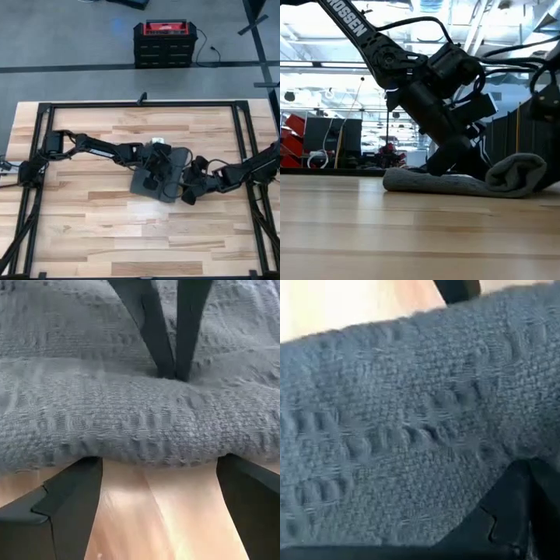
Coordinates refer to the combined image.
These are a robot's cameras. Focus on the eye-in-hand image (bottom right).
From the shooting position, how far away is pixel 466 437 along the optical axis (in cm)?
10.7

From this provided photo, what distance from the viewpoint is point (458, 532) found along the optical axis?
2.49 inches

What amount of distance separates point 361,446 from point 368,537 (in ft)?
0.095

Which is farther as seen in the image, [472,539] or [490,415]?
[490,415]

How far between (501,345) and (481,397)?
0.055ft

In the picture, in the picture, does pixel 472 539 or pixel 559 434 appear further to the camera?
pixel 559 434

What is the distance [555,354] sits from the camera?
9.4 centimetres

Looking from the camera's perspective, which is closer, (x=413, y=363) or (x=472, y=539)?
(x=472, y=539)

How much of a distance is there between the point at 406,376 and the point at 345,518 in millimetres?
50

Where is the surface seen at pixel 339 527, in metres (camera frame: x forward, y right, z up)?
(0.120, -0.025, -0.034)

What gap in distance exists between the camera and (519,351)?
0.322 ft

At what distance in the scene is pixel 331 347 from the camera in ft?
0.417

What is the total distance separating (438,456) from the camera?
110 millimetres

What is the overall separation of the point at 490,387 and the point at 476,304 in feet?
0.093

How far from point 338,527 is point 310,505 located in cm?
1.2

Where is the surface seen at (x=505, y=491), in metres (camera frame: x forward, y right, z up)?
(0.079, 0.020, -0.017)

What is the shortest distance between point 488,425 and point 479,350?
0.023 metres

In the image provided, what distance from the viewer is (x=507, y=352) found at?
10.0cm

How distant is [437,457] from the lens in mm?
110

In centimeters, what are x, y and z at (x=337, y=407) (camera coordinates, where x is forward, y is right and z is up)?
(12.3, -2.6, 0.4)

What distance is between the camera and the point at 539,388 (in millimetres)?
96
